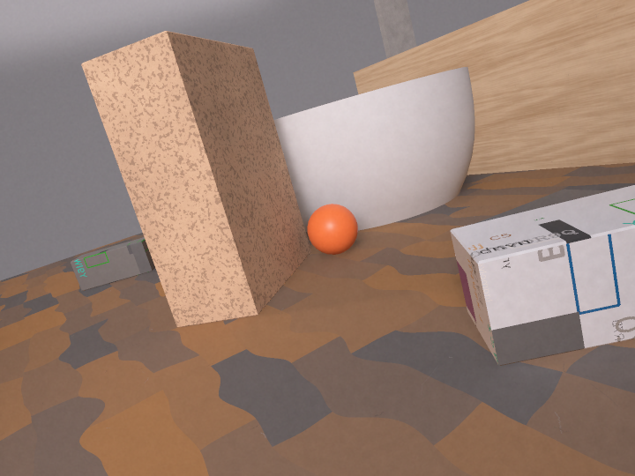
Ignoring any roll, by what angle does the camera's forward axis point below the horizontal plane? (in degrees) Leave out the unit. 13
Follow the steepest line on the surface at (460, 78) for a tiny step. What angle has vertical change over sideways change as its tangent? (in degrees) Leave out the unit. 90
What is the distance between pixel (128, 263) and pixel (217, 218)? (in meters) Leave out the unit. 0.271
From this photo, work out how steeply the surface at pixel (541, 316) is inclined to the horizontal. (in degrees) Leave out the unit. 90
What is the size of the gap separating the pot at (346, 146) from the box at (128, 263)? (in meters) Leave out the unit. 0.144
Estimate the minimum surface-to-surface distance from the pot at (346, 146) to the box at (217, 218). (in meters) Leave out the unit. 0.021
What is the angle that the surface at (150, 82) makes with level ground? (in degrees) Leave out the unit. 90
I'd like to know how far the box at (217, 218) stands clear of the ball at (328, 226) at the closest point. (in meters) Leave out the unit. 0.009
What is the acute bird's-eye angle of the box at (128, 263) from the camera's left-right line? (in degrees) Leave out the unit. 5
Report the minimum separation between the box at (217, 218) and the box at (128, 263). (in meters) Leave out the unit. 0.146
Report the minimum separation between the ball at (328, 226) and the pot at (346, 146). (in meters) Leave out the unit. 0.026
